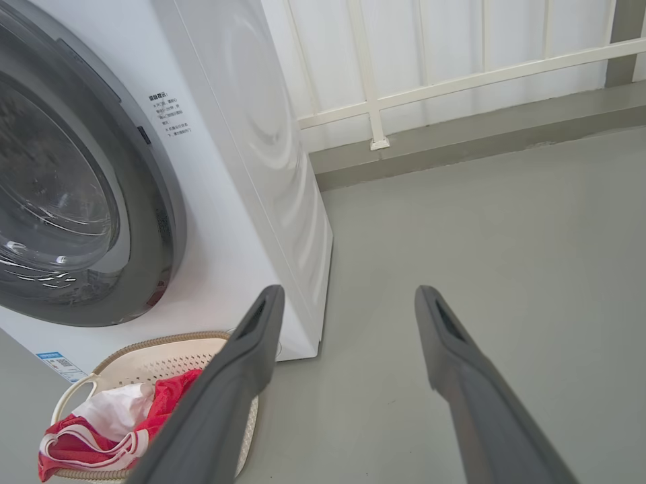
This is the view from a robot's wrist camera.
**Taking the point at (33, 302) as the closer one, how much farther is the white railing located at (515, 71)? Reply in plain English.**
Relative to the camera, the white railing located at (515, 71) is deeper than the point at (33, 302) by 55.0 cm.

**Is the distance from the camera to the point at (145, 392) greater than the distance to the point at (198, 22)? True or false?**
true

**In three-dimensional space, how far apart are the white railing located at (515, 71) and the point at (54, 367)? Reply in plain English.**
The real-world distance between the white railing located at (515, 71) and the point at (54, 367) is approximately 160.9 cm.

